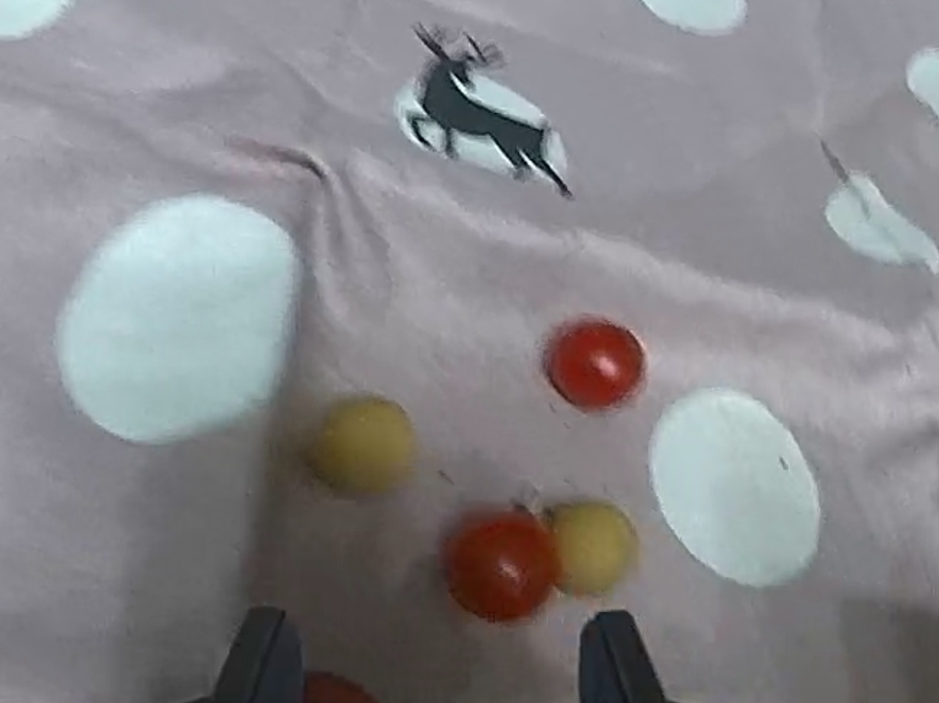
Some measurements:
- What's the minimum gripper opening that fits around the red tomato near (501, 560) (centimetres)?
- Close to 2.8 centimetres.
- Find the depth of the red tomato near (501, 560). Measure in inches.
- Maybe 8.3 inches.
